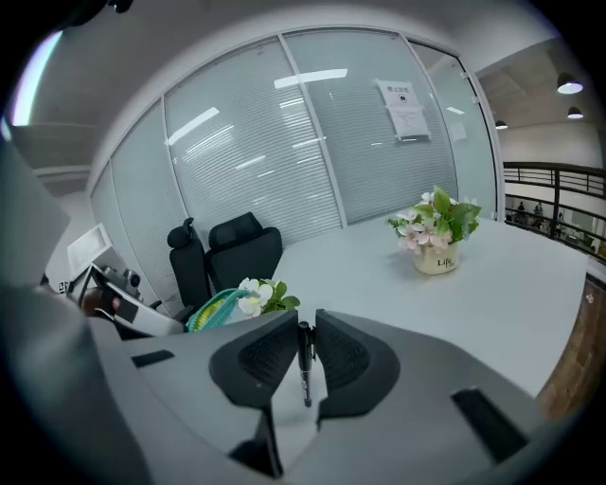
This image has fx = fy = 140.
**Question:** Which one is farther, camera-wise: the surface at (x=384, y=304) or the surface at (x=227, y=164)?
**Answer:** The surface at (x=227, y=164)

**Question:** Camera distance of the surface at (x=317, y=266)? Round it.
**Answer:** 0.55 m

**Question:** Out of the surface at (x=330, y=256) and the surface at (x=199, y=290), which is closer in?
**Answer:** The surface at (x=330, y=256)

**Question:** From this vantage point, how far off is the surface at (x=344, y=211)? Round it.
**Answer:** 0.91 m

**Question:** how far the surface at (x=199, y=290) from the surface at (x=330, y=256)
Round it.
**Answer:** 0.85 m

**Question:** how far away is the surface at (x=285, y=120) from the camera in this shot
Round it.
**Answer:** 0.74 m

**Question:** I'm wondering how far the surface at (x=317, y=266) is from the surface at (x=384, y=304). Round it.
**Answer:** 0.30 m

